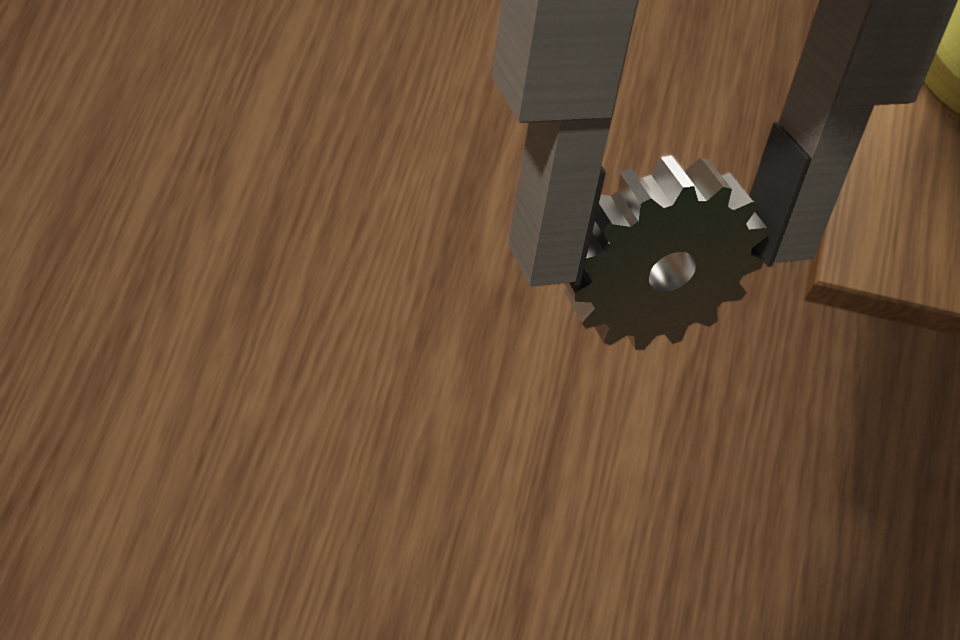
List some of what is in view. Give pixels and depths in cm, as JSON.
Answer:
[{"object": "gear", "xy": [656, 230], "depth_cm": 28.9}]

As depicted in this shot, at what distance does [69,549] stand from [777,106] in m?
1.257

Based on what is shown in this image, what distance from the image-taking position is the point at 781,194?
0.297 meters

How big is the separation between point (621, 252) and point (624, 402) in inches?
51.80

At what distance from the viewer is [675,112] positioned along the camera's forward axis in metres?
1.774

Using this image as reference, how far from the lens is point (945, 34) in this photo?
0.730 metres

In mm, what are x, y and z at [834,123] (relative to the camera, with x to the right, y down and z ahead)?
(90, -50, 280)

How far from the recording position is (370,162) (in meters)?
1.738

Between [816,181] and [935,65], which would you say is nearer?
[816,181]

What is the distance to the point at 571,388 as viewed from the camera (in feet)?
5.235

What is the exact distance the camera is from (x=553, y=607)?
147.8 cm

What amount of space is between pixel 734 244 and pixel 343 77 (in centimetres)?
157.1

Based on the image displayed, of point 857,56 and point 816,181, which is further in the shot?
point 816,181

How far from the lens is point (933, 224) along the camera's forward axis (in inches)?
28.17

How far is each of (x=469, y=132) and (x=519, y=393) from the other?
0.443 metres

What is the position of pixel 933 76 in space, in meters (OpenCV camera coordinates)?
(0.304, -0.163, 0.742)

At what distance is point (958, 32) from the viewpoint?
73.1 cm

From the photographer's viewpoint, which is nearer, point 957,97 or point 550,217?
point 550,217
